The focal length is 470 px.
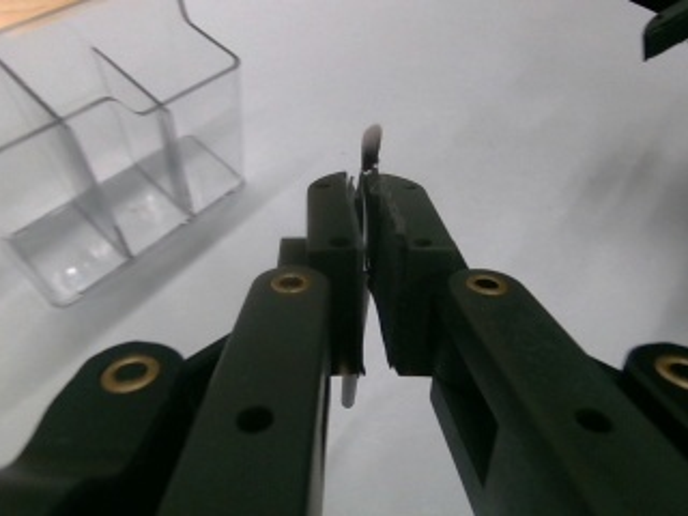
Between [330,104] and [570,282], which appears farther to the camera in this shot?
[330,104]

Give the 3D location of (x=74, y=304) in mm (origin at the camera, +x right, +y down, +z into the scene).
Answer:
(-138, 24, 234)

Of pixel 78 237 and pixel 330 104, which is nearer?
pixel 78 237

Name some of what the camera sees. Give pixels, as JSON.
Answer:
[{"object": "pen", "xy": [370, 151]}]

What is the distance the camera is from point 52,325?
0.745 feet

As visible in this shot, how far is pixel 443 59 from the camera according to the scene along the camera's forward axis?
0.386 m

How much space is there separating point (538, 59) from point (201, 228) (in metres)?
0.325

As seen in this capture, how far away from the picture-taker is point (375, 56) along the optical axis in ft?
1.234

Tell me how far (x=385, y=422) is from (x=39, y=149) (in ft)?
0.605

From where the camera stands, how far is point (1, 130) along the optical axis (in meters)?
0.209

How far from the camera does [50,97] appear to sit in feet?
0.714

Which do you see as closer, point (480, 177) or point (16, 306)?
point (16, 306)

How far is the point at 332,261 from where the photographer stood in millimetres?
90

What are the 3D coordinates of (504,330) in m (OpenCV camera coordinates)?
(0.024, 0.011, 0.070)

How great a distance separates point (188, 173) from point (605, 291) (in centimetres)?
24.9

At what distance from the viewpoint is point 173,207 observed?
0.817ft

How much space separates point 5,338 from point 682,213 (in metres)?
0.419

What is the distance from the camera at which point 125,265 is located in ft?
0.816
